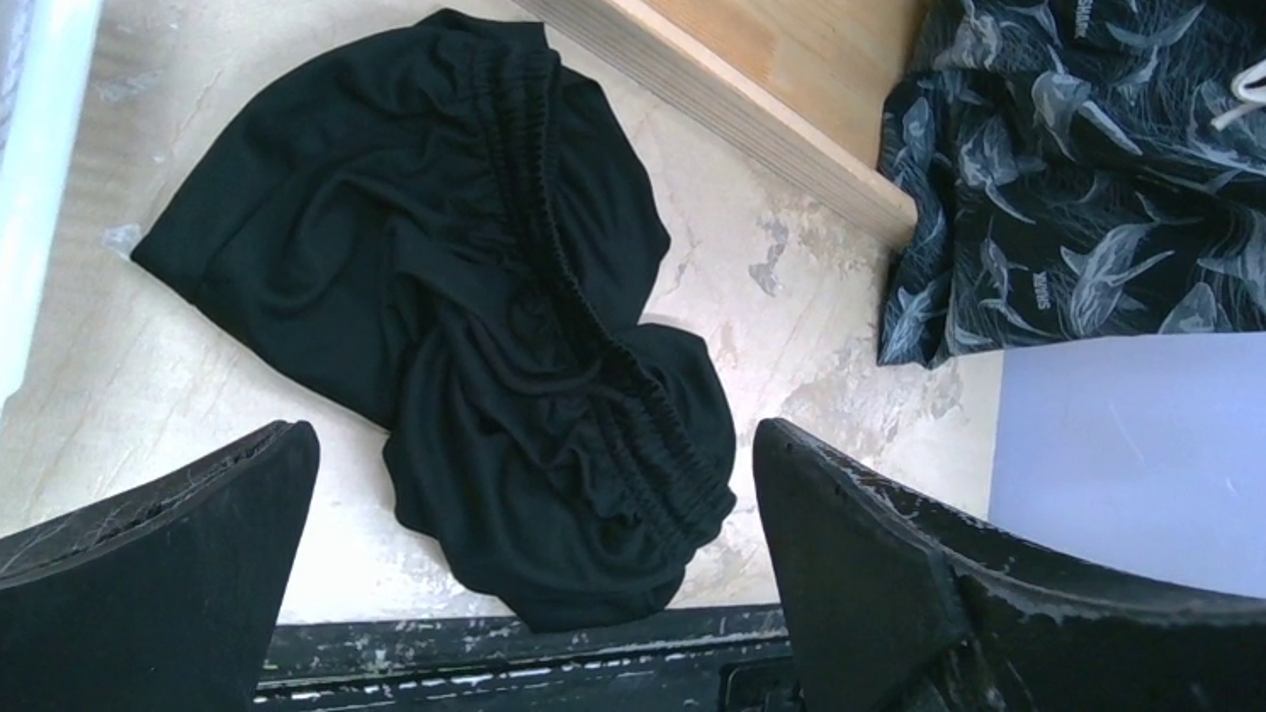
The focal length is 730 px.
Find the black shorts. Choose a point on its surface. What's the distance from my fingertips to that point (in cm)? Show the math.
Where the fingertips would meet: pixel (531, 436), depth ≈ 14.8 cm
Black shorts: pixel (485, 325), depth ≈ 34.6 cm
Ahead = object depth - fingertip depth = 34.6 - 14.8 = 19.8 cm
Right of the fingertips ≈ -3.2 cm
Down from the fingertips ≈ -1.9 cm
Total distance = sqrt(ahead^2 + right^2 + down^2) = sqrt(19.8^2 + (-3.2)^2 + (-1.9)^2) = 20.1 cm
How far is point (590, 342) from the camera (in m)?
0.38
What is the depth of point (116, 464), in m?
0.34
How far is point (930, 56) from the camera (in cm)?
59.6
